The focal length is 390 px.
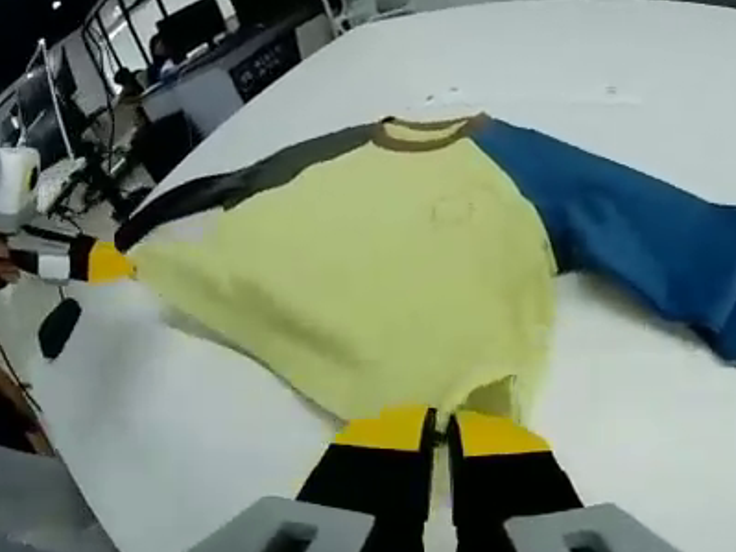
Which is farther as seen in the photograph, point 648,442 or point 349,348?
point 349,348

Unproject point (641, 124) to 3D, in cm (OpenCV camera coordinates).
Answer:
(25.7, -13.8, 28.0)

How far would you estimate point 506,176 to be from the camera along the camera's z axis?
292mm

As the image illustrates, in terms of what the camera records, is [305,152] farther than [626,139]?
Yes

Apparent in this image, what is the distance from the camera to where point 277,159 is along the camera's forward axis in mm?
451

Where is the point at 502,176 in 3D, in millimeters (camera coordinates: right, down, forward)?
(109, -80, 294)

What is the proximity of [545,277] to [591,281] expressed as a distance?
3.1 centimetres

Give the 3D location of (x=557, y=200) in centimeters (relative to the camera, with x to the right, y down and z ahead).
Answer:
(13.8, -5.3, 25.6)

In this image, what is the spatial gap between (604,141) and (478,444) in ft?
1.02

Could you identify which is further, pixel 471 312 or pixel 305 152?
pixel 305 152

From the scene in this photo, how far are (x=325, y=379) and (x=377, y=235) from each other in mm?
120

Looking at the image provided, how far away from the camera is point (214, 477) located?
0.717ft

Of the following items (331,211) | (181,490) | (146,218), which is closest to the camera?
(181,490)

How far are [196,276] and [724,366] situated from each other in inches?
15.49

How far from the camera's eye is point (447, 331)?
0.743ft

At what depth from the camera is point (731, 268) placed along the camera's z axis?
0.540ft

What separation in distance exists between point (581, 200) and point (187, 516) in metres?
0.36

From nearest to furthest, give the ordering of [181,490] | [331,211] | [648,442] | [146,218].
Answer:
1. [648,442]
2. [181,490]
3. [331,211]
4. [146,218]

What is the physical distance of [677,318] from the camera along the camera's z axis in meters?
0.17

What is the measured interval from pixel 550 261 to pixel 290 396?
0.19 m

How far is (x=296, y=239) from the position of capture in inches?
12.91

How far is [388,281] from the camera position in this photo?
0.870 ft

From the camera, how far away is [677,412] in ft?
0.47
